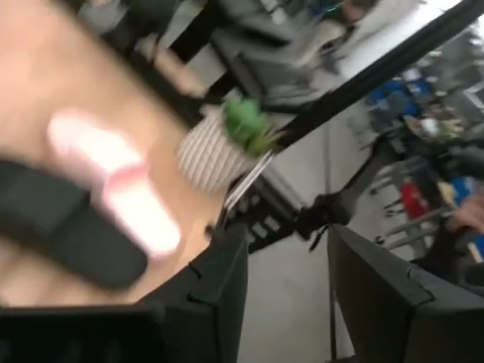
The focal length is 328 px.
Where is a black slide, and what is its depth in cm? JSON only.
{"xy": [33, 218], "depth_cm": 34.5}
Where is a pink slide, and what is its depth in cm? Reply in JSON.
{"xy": [119, 196], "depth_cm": 45.6}
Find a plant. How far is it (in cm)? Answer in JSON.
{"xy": [225, 141], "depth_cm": 59.0}
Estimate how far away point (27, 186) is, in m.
0.352
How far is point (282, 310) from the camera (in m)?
1.976
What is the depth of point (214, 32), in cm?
92.9
